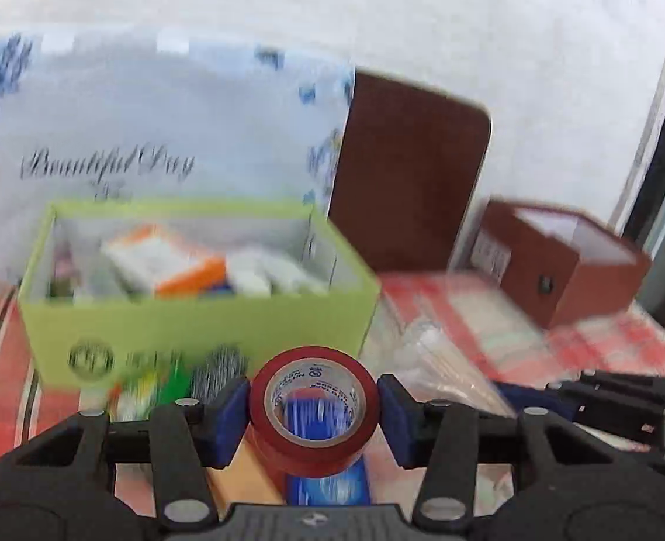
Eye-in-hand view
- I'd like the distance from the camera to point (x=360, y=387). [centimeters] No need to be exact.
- The camera is 14 centimeters from point (x=360, y=387).
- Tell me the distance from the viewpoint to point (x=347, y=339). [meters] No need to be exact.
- Somewhere near 0.37 meters.
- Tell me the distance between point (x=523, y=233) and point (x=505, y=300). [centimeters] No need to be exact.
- Close to 9 centimeters.
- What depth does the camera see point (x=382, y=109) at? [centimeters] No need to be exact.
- The camera is 45 centimeters from point (x=382, y=109).
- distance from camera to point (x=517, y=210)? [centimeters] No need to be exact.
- Estimated at 64 centimeters.
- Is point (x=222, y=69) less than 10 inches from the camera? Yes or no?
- no
